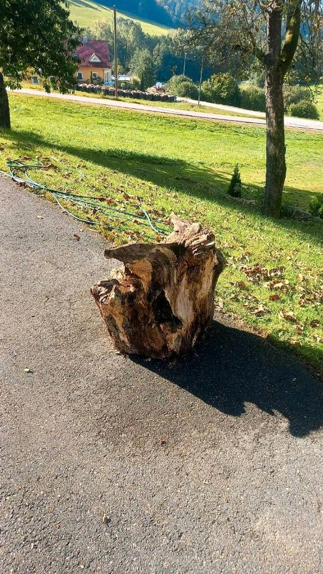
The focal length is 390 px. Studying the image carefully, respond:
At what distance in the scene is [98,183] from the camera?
415 inches

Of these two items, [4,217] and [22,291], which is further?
[4,217]

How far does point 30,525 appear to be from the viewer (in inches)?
115

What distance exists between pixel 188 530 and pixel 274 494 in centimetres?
83

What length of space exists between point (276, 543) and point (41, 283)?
4.49 meters

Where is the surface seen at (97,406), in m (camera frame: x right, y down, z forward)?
(-0.65, 1.23, 3.97)

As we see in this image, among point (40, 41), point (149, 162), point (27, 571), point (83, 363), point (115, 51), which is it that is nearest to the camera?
point (27, 571)

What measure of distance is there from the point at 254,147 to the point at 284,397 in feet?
86.7

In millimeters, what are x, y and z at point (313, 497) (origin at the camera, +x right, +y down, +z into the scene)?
(1296, 1797, 3303)

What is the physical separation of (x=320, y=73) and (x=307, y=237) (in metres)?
5.49

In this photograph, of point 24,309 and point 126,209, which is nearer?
point 24,309

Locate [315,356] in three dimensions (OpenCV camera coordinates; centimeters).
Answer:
(194, 87, 488)

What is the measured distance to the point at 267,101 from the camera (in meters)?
9.85

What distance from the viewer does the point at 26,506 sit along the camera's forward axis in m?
3.05

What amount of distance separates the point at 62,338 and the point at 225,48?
9.93 meters

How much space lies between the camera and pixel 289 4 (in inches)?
285

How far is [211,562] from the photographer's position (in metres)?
2.82

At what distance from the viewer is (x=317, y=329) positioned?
5.38m

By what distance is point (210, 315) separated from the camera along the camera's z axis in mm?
5055

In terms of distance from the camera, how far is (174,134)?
27.5m

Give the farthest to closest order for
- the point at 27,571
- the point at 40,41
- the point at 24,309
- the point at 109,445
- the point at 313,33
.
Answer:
the point at 40,41 → the point at 313,33 → the point at 24,309 → the point at 109,445 → the point at 27,571

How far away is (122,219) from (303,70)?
771cm

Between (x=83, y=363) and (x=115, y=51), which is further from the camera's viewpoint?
(x=115, y=51)
